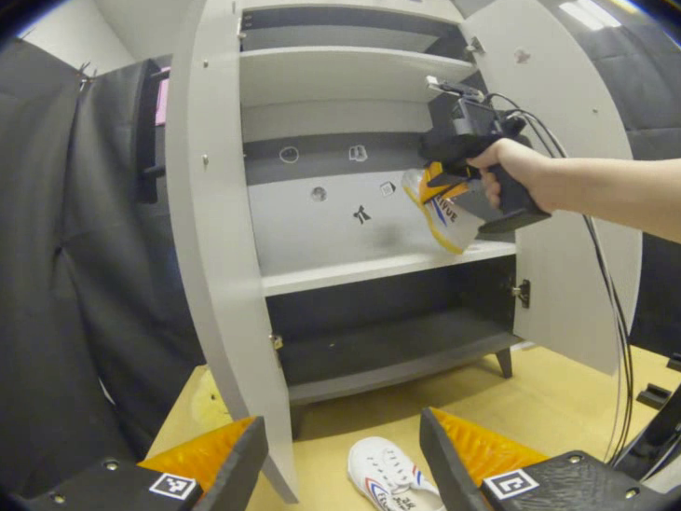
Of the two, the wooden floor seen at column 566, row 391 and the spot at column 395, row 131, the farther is the spot at column 395, row 131.
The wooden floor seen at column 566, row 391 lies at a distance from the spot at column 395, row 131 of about 76.5 cm.
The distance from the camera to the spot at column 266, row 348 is 33.0 cm.
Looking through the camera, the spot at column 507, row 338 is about 48.8 cm away.
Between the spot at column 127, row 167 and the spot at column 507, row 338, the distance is 110.7 cm.
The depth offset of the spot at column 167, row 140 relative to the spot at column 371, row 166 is -51.1 cm.
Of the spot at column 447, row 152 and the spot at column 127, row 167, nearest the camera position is the spot at column 447, row 152.
